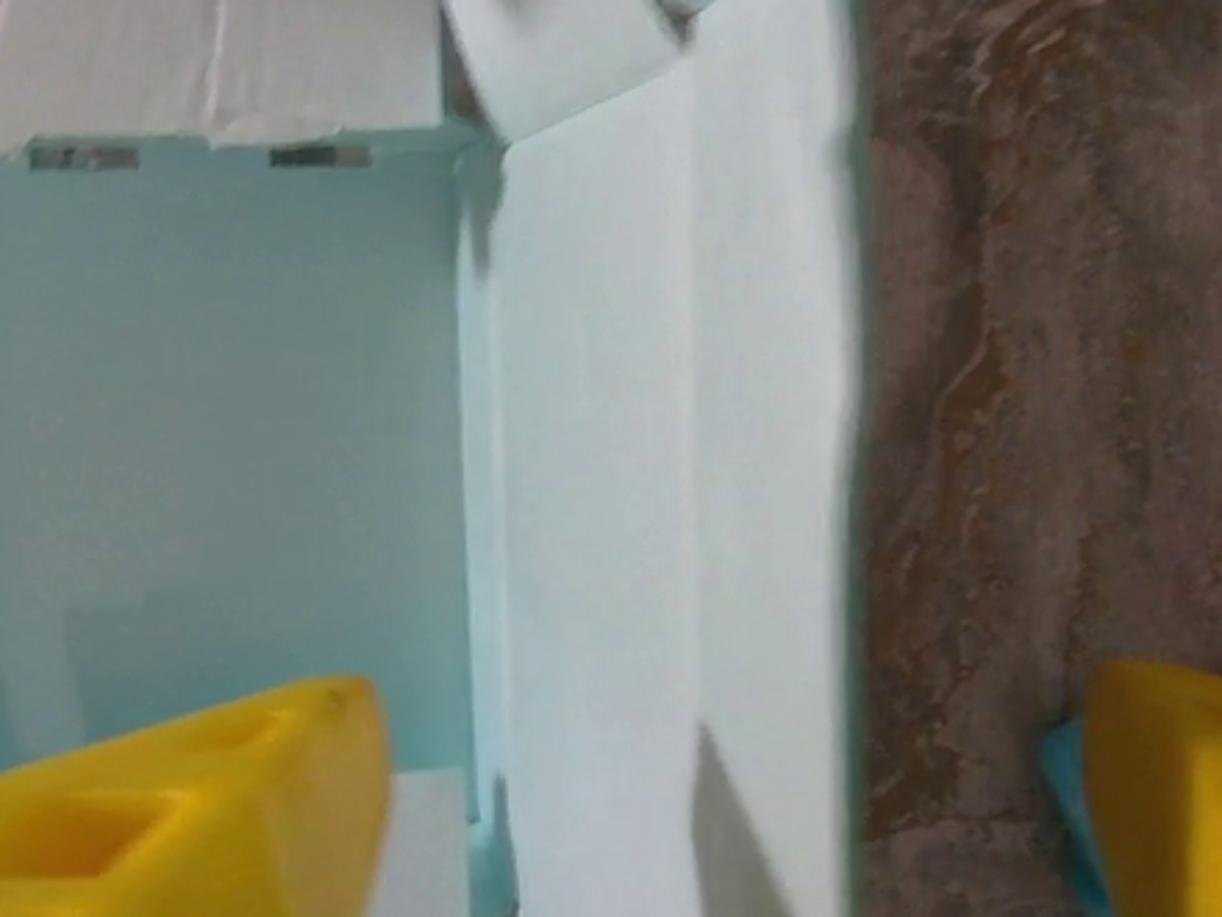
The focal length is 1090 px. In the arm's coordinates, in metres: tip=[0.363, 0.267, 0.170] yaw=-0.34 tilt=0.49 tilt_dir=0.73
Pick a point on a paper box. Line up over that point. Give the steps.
Paper box: at (254, 370)
Spot straight below the gripper: (563, 461)
Offset right in the picture ≈ -0.064 m
Offset up in the picture ≈ 0.022 m
Picture right, in the arm's axes = (cos(yaw), sin(yaw)) = (cos(-0.34), sin(-0.34)) = (0.943, -0.333)
Picture up, in the arm's axes = (-sin(yaw), cos(yaw)) = (0.333, 0.943)
Move = offset right × picture right + offset up × picture up = -0.064 × (0.943, -0.333) + 0.022 × (0.333, 0.943) = (-0.053, 0.042) m
Target = tip + move = (0.363, 0.267) + (-0.053, 0.042) = (0.310, 0.309) m
Distance to move = √((-0.053)² + 0.042²) = 0.068 m
Lined up to begin with (within 0.02 m)? 0.068 ≥ 0.02, so no
